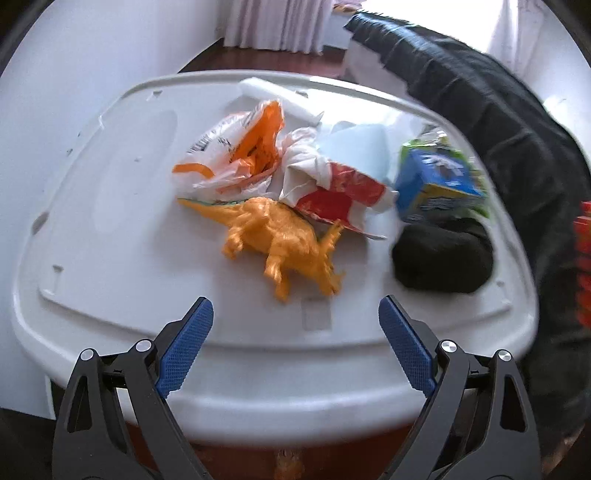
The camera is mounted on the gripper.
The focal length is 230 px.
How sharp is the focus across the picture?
Somewhat soft and blurry.
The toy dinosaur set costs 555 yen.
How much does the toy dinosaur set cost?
The toy dinosaur set costs 555 yen.
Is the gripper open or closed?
It is open.
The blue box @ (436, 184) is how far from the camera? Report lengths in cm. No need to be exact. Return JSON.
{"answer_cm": 15}
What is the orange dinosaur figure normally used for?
It is a toy that is normally used for play.
